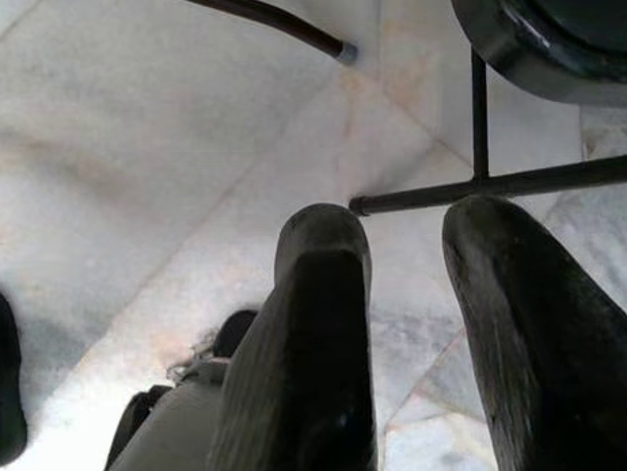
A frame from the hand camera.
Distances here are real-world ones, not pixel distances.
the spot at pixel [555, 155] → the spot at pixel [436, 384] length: 328 millimetres
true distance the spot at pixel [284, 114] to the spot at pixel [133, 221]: 220 millimetres
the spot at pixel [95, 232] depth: 654 millimetres
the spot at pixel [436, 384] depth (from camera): 668 millimetres
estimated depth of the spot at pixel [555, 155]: 683 millimetres
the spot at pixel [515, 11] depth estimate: 253 millimetres
